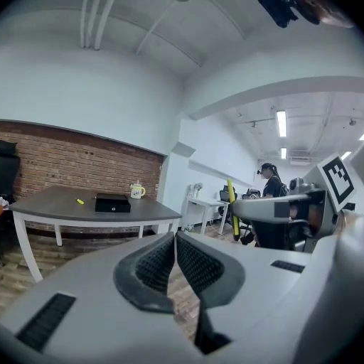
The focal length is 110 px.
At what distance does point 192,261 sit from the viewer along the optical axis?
0.268 ft

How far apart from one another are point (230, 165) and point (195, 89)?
7.404 feet

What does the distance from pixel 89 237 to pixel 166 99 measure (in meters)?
2.403

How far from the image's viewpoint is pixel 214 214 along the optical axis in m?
2.937

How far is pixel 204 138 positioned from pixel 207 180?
96.9 cm

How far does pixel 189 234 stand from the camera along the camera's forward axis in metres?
0.103

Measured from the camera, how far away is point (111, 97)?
97.6 centimetres

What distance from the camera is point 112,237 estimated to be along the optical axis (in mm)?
1288

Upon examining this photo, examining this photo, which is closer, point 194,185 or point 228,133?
point 194,185

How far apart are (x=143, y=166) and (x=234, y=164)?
282.5 cm

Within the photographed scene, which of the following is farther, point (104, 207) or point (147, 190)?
point (147, 190)

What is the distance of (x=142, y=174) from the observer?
153.3 centimetres

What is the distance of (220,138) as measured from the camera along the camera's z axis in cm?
263.2

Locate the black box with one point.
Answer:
[112,203]

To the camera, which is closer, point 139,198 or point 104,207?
point 104,207

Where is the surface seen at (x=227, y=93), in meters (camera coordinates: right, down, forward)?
(0.608, -1.153, 1.113)

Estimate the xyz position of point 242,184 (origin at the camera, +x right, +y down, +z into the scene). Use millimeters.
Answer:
(2507, 105, 4161)

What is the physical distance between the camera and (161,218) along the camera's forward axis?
0.744 m
